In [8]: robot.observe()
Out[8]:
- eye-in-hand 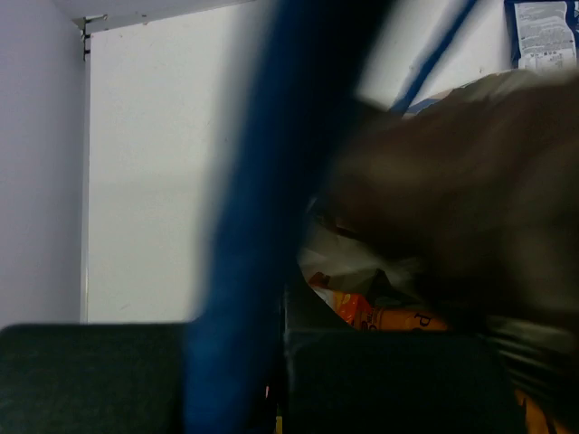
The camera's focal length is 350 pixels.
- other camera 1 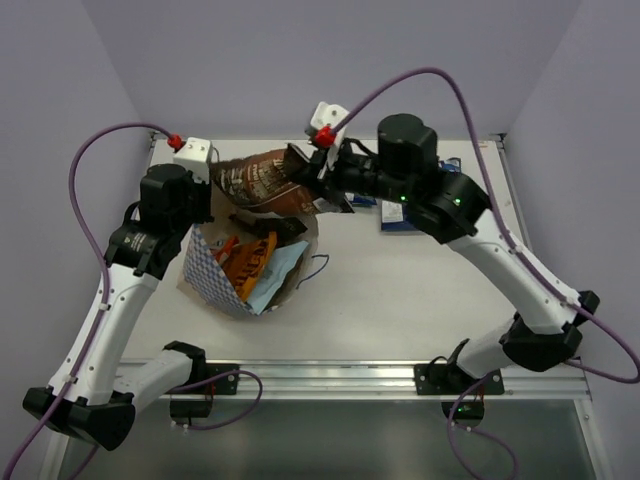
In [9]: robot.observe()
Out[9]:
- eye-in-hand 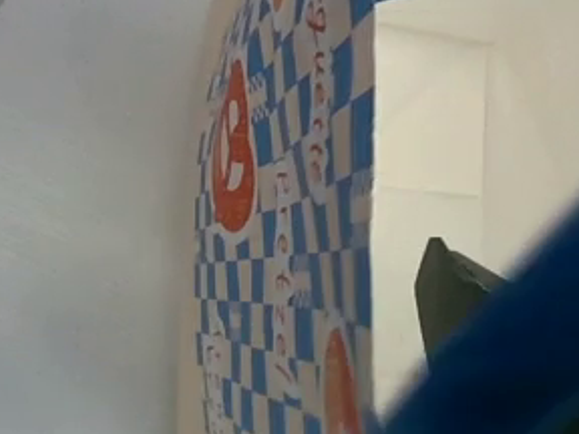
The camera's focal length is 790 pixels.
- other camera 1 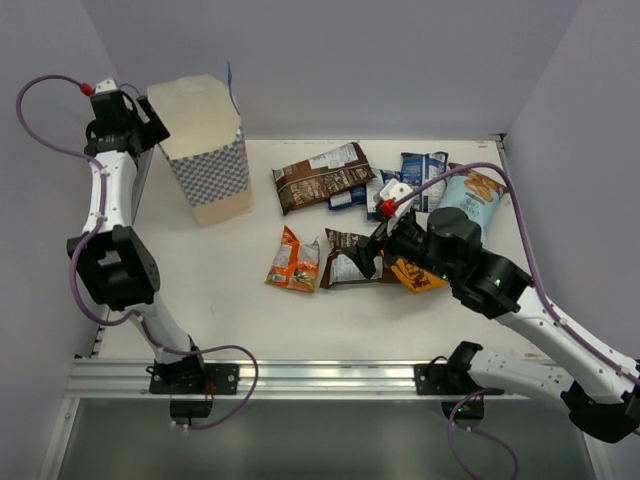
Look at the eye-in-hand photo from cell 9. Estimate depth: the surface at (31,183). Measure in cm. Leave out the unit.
36.4
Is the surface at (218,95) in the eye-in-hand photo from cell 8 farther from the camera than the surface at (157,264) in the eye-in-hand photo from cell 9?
Yes
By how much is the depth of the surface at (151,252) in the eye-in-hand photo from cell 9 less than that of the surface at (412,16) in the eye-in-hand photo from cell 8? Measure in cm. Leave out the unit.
11.2
